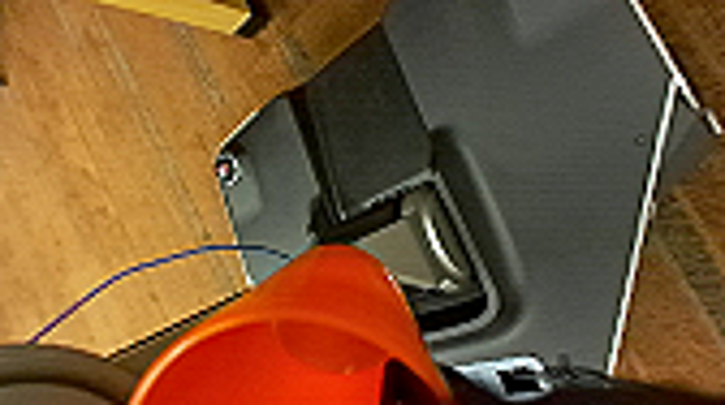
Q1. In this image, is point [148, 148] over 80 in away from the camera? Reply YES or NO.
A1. NO.

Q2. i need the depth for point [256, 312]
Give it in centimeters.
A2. 10.3 cm.

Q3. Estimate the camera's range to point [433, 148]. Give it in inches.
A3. 17.8 in.

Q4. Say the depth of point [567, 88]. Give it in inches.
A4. 15.0 in.

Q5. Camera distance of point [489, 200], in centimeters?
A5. 42.0 cm.

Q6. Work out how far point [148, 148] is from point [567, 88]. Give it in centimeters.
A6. 124.0 cm.

